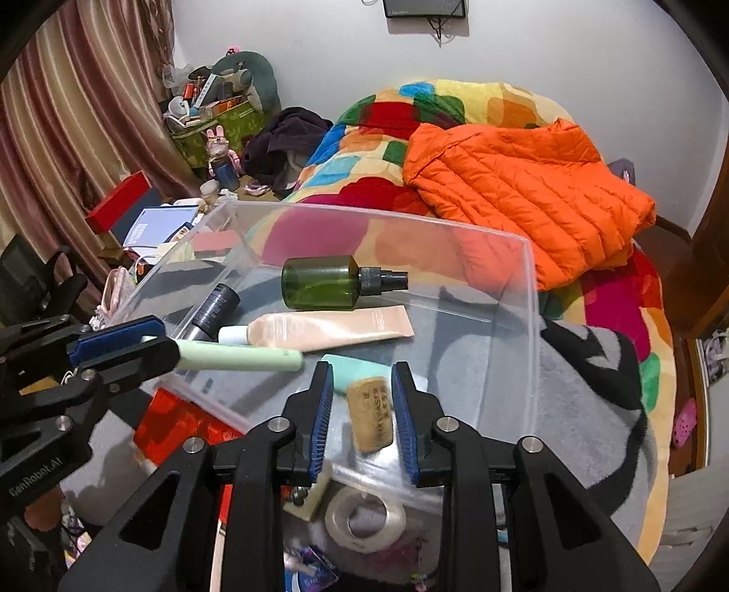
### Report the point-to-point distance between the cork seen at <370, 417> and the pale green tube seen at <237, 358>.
Estimated: 0.085 meters.

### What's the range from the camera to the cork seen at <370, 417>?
The depth is 0.111 meters.

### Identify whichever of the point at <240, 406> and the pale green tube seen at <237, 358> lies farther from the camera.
That would be the point at <240, 406>.

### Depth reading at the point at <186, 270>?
Somewhere near 0.204 meters.

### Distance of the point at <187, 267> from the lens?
That's 0.205 meters.

